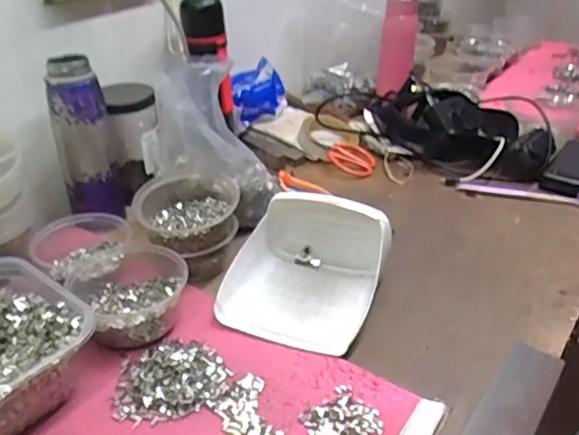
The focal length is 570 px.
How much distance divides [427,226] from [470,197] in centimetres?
11.1

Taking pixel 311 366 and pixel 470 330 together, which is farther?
pixel 470 330

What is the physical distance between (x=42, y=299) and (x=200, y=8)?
0.485 meters

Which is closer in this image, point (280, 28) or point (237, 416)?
point (237, 416)

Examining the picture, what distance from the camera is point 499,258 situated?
0.682 metres

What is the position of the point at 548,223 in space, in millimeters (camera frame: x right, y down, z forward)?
(339, 8, 748)

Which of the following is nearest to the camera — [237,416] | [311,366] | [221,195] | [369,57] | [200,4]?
[237,416]

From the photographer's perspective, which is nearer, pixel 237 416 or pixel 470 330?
pixel 237 416

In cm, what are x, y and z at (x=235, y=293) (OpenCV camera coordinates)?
(-5.6, 7.9, 59.5)

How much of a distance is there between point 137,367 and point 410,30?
74.6cm

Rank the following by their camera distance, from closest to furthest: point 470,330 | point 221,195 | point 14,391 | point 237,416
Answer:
point 14,391 → point 237,416 → point 470,330 → point 221,195

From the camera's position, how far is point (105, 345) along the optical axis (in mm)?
550

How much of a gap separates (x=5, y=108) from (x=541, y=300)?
639 mm

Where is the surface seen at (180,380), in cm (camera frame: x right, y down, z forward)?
(-9.7, 14.4, 50.7)

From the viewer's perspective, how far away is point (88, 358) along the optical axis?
54.0 cm

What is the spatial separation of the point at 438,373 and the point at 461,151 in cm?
44.5

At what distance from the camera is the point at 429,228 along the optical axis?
0.737m

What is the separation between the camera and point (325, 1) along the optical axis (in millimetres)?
1038

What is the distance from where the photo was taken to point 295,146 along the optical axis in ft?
3.065

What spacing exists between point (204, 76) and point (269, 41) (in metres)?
0.454

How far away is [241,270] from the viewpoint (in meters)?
0.621

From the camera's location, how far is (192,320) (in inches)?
22.81

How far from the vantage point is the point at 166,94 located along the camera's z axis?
0.645m
